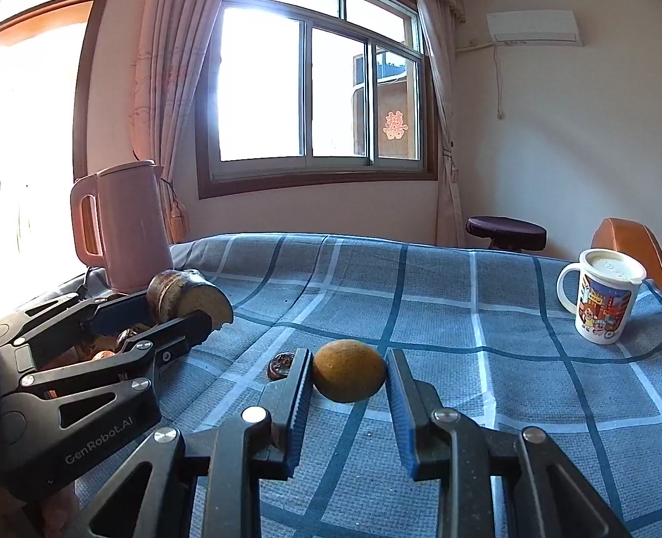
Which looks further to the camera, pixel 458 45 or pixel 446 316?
pixel 458 45

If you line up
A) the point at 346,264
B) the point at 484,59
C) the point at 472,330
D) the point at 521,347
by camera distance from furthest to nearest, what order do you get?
the point at 484,59, the point at 346,264, the point at 472,330, the point at 521,347

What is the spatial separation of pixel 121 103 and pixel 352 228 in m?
1.42

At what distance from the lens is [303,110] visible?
1463 mm

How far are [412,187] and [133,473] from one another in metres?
2.23

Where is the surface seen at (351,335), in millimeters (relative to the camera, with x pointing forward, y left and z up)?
(326, -22, -73)

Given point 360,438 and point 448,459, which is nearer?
point 448,459

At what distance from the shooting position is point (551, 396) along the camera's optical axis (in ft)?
0.64

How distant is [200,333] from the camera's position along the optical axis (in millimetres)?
146

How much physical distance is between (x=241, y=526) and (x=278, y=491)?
141 millimetres

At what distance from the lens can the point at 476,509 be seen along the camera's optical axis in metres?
0.04

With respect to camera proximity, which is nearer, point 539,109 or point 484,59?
point 539,109

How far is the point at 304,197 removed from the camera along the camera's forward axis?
1518mm

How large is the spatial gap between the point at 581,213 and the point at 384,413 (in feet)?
7.95

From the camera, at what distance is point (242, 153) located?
1.35 m

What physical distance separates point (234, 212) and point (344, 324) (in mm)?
1099

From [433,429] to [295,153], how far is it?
1.64 meters

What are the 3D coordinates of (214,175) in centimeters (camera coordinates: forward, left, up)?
(123.3, 52.9, 42.6)

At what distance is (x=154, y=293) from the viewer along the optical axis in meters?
0.15

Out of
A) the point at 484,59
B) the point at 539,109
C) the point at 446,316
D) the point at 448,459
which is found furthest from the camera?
the point at 484,59

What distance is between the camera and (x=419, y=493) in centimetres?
13.8

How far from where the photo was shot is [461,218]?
7.548 feet

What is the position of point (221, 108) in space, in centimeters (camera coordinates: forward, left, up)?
(119.8, 52.5, 75.7)
